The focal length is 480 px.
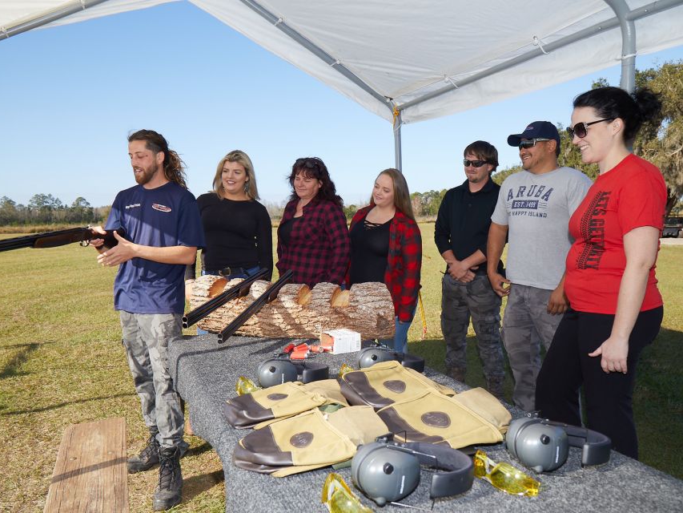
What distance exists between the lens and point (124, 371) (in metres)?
6.24

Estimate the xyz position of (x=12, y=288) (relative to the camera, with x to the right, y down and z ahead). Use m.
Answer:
(-9.60, 0.95, 13.76)

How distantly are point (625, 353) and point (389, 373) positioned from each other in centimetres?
94

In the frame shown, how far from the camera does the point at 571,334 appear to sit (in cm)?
237

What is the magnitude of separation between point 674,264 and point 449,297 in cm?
1728

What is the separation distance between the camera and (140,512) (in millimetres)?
3098

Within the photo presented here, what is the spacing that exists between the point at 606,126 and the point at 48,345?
8244 millimetres

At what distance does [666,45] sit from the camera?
11.6ft

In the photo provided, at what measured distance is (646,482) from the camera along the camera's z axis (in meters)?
1.46

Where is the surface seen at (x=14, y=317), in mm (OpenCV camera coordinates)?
(-6878, 1269, 9910)

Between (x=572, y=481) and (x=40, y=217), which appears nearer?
(x=572, y=481)

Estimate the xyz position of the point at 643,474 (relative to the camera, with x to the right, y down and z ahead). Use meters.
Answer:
(0.92, 0.66, 1.50)

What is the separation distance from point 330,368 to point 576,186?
2.05m

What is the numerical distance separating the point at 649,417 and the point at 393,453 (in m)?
4.49

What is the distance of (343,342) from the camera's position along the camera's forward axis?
283 centimetres

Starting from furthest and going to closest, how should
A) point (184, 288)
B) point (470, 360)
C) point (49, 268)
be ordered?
point (49, 268)
point (470, 360)
point (184, 288)

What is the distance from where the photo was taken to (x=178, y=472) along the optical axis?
3106 mm

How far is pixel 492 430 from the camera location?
161cm

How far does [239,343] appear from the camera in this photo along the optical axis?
306 centimetres

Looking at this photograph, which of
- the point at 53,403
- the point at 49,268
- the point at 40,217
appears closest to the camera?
the point at 53,403

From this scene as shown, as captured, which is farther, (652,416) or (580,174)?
(652,416)

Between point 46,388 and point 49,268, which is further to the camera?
point 49,268

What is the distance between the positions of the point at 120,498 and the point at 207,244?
207cm
